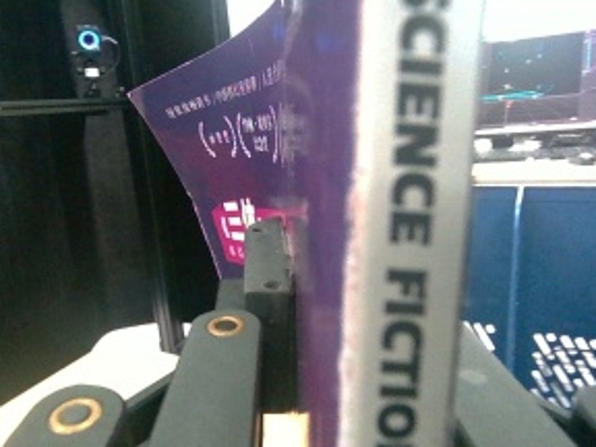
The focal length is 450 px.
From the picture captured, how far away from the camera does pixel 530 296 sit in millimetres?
423

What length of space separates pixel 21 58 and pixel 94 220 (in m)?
0.558

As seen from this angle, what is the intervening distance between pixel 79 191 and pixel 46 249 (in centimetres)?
22.7

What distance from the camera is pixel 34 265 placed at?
4.379 feet

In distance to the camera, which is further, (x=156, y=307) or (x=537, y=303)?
(x=156, y=307)

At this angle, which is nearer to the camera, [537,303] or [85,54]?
[537,303]

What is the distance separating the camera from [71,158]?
1.431m

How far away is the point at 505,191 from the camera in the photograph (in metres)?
0.409

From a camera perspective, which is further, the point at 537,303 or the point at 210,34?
the point at 210,34

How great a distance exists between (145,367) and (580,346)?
0.556 metres

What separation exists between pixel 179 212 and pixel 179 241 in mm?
115

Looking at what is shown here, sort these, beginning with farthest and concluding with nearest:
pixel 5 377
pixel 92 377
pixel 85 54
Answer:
pixel 85 54, pixel 5 377, pixel 92 377

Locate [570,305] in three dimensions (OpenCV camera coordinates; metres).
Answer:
(0.238, 0.072, 0.411)

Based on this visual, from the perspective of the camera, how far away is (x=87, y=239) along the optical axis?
1543mm

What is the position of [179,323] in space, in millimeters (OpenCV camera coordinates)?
(-472, 398, 1742)

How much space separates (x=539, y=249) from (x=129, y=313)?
156.5cm

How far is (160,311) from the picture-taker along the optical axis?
1706 mm

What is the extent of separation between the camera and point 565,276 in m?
0.407

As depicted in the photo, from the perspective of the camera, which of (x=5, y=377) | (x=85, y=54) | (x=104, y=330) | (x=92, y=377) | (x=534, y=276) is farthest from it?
(x=104, y=330)

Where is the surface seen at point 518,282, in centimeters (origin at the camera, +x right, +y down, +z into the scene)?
(18.6, 5.0, 39.4)

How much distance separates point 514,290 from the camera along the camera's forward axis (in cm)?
37.4

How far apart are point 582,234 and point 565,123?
1.581m

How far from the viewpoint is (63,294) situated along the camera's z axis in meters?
1.436
